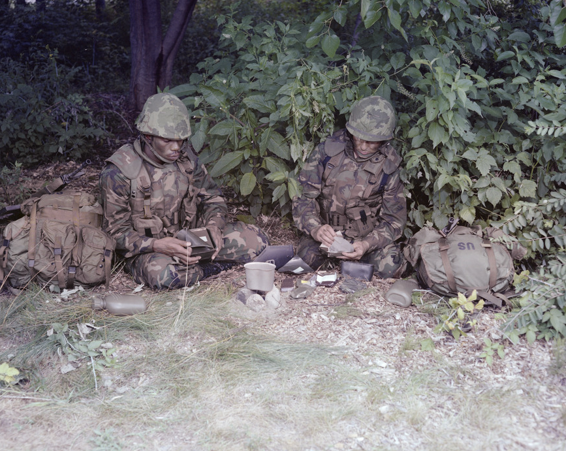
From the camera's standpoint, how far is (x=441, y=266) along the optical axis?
14.3ft

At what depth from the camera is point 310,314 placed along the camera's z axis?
430 centimetres

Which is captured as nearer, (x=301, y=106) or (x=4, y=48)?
(x=301, y=106)

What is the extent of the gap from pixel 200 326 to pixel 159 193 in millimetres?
1297

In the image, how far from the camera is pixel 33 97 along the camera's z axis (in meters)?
6.25

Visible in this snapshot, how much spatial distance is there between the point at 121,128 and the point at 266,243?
3259 millimetres

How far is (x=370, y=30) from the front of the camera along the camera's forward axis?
18.3 ft

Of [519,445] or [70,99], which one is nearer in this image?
[519,445]

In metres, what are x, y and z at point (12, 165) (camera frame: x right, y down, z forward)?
(-3.20, -0.71, 6.38)

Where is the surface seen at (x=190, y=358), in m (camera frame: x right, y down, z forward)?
(-0.64, 0.93, 3.77)

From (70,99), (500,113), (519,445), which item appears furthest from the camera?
(70,99)

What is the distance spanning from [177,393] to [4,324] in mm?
1521

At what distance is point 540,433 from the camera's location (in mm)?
3268

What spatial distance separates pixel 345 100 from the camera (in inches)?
195

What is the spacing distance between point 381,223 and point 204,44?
5.92 m

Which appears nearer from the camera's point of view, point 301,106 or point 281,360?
point 281,360

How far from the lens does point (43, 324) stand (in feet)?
13.1

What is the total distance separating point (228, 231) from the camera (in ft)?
16.9

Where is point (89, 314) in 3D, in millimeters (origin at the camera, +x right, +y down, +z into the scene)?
(-1488, 686, 4158)

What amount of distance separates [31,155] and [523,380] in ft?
18.9

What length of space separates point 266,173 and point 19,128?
300cm

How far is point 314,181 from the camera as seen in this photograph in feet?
16.6

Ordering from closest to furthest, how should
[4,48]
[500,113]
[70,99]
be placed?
[500,113], [70,99], [4,48]
